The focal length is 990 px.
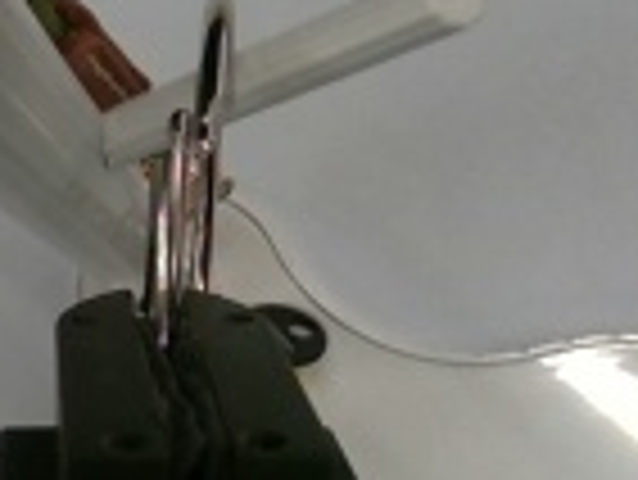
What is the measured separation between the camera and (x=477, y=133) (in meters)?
0.272

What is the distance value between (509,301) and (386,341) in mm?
31

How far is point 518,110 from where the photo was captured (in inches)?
10.75

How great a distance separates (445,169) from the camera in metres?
0.271

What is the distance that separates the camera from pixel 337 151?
273 millimetres

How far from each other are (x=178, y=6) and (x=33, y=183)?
0.567 feet

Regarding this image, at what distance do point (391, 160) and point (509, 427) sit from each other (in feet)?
0.242

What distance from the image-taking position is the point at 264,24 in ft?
0.919

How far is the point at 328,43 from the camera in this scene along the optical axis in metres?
0.110

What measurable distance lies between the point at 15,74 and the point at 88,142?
11 mm

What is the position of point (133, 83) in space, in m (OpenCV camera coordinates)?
(-0.025, -0.022, 0.135)

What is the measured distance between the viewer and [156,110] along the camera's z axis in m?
0.104

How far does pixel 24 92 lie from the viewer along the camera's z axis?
105mm

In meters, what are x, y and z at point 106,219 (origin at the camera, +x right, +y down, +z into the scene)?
(-0.030, -0.003, 0.137)

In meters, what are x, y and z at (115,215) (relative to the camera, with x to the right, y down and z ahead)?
(-0.028, -0.004, 0.137)

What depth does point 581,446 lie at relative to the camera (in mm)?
250
